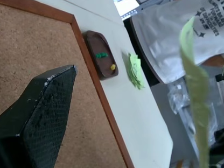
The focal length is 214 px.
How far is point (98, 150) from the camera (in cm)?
24.6
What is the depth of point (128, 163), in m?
0.298
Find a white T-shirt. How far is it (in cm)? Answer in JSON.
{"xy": [216, 29], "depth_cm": 85.9}
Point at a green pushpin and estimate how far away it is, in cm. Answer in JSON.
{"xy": [100, 55], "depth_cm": 36.3}
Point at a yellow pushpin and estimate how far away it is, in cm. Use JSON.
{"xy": [112, 67], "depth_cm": 38.9}
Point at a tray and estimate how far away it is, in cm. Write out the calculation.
Pixel: (93, 42)
Edges: (92, 30), (110, 77)
Size in the image = sqrt((110 - 92)^2 + (77 - 30)^2) = 50 px
True size ≈ 8.8 cm
Distance = focal length * true size / size in the image = 214 * 8.8 / 50 = 37.7 cm
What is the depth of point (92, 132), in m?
0.248
